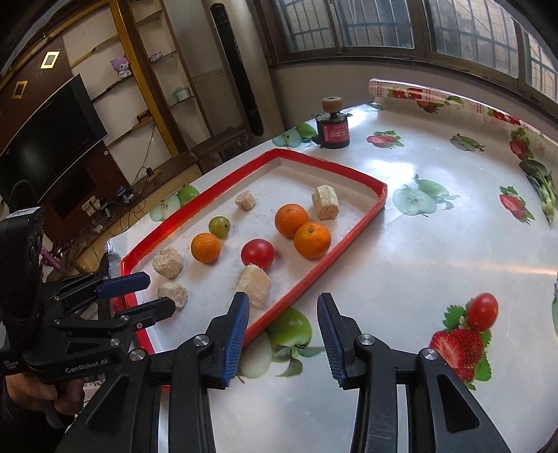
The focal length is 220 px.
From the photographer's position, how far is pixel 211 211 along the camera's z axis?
0.319 meters

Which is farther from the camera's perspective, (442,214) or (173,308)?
(442,214)

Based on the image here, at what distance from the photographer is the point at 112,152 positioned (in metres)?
1.508

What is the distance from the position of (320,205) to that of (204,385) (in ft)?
0.683

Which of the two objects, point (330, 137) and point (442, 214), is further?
point (330, 137)

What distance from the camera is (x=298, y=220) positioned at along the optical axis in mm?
224

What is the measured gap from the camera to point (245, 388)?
0.142m

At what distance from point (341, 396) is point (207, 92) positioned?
2302mm

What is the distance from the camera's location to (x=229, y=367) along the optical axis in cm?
6.9

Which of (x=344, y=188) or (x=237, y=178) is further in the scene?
(x=237, y=178)

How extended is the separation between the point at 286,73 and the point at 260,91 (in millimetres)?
307

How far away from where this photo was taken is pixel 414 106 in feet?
1.416

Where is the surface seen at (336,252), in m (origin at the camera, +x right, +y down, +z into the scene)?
(0.052, 0.023, 0.191)

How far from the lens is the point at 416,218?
0.220 meters

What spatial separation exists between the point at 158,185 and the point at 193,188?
149.3cm

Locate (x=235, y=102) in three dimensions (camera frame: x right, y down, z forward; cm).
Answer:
(-43.0, -122.0, 190.0)

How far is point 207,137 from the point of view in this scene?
195.2 centimetres

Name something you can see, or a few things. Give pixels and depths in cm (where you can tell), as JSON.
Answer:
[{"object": "desk", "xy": [437, 244], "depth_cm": 18.9}, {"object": "small red tomato", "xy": [482, 311]}]
